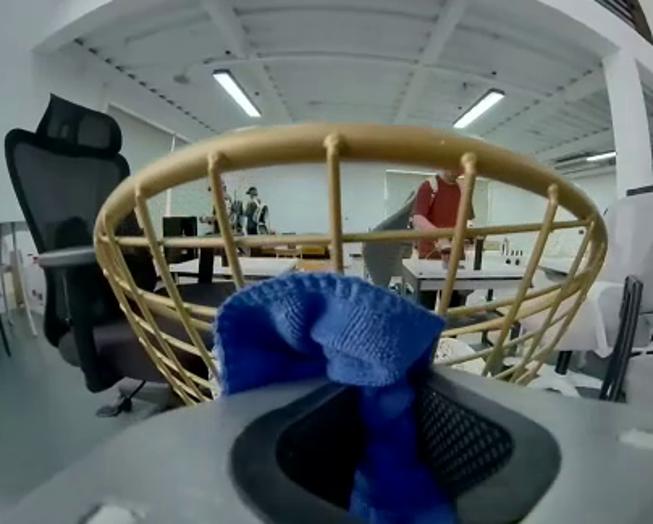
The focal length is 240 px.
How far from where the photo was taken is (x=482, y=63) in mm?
1832

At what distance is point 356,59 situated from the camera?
2.070 metres

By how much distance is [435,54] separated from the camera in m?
1.744

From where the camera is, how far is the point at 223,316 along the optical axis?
7.7 cm

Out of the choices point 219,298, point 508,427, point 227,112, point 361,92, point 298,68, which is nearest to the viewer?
point 508,427

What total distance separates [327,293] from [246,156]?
5.0 cm

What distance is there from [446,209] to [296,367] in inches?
66.10

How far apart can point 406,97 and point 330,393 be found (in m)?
3.674

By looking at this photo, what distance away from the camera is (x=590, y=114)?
1.908 m

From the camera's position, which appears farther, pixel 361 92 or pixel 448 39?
pixel 361 92

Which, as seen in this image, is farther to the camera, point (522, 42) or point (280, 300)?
point (522, 42)

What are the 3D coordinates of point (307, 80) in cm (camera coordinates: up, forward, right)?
(231.3, 273.9, -33.1)

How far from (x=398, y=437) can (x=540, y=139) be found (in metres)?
5.637

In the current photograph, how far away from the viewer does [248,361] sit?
0.078 m

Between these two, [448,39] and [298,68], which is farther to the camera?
[298,68]

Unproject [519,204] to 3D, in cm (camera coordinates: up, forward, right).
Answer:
(133.6, 442.8, 438.8)

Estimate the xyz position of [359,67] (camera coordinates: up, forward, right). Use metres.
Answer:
(2.249, 2.352, 0.285)

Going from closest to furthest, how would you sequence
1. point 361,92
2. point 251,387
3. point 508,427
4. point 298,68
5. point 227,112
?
point 508,427
point 251,387
point 298,68
point 361,92
point 227,112

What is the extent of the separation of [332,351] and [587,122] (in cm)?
499.3

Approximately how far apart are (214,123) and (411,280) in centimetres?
489.1

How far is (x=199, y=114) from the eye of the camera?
3.811m

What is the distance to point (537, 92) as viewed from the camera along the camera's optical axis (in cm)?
198.5

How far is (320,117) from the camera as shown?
386.8cm
